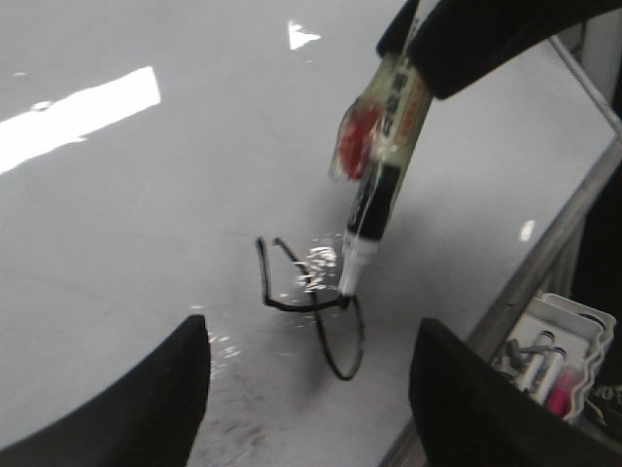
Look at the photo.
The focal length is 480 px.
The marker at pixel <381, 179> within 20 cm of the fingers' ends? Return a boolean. True
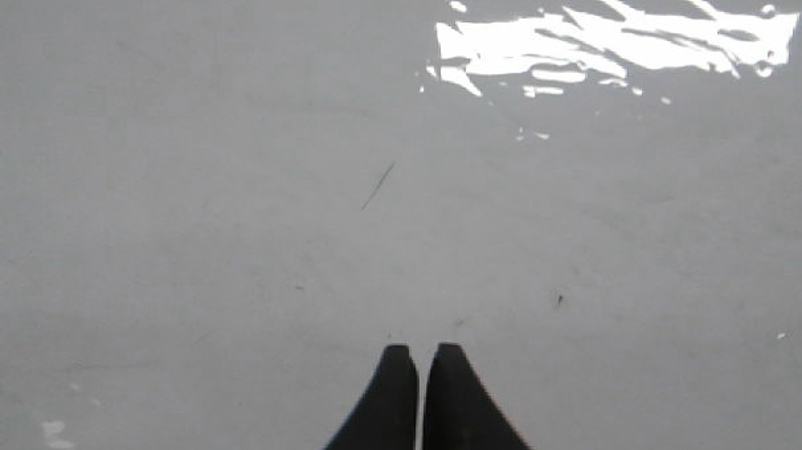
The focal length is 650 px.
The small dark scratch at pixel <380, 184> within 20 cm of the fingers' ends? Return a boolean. True
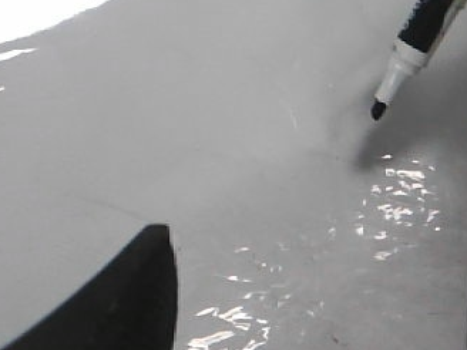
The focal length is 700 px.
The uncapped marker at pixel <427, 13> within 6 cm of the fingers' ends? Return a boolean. False
